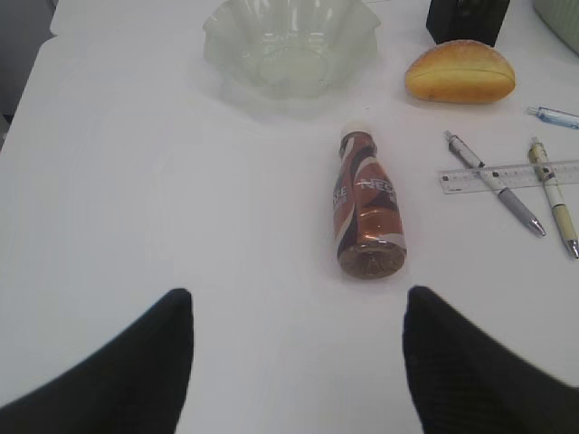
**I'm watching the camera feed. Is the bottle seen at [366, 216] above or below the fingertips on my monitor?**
above

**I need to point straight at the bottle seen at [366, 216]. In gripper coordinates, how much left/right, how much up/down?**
right 2.3 in, down 2.7 in

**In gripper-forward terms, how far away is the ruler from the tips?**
12.9 in

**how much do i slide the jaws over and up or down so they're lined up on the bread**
right 7.0 in, up 1.2 in

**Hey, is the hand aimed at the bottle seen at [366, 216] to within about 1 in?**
no

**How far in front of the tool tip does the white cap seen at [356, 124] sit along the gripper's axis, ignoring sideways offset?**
14.1 in

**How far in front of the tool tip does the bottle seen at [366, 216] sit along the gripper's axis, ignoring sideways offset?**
9.1 in

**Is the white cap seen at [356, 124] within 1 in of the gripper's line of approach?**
no

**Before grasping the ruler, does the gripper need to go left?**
no

